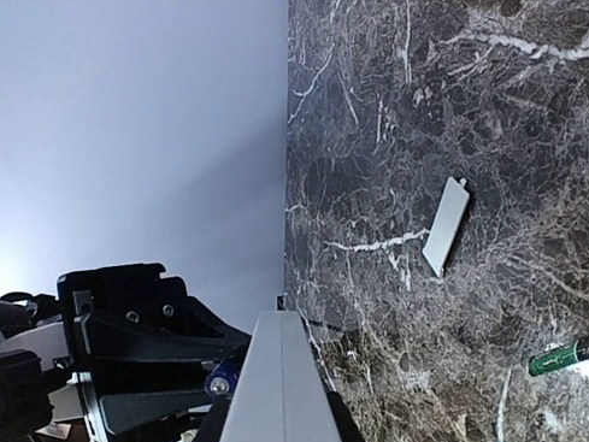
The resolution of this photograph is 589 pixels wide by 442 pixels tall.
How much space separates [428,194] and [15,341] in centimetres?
26.3

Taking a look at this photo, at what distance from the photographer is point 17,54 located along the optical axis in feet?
2.172

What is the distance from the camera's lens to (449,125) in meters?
0.243

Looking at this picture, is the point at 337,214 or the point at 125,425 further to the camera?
the point at 337,214

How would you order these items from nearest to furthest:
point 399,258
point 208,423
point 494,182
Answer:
point 208,423 → point 494,182 → point 399,258

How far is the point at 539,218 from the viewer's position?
0.171 meters

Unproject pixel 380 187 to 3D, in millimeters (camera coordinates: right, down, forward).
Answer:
(74, -29, 353)

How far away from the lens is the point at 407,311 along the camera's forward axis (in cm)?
30.2

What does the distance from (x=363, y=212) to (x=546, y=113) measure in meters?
0.243

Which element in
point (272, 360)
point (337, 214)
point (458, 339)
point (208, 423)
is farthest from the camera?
point (337, 214)

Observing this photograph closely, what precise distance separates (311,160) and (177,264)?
37.2 centimetres

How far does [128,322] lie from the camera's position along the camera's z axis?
16.7 centimetres

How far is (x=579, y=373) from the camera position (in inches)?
5.51

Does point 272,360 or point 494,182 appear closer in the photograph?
point 272,360

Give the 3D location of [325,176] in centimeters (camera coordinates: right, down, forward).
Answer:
(3.9, -5.5, 51.2)

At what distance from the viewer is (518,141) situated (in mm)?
183

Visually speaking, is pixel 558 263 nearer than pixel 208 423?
No

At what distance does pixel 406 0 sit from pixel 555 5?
160mm

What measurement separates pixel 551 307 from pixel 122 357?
7.52 inches

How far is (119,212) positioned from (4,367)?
2.203ft

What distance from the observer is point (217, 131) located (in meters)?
0.767

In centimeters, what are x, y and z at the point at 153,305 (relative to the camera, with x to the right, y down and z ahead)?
(-7.1, 4.3, 19.9)

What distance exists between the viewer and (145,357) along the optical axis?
0.157 m
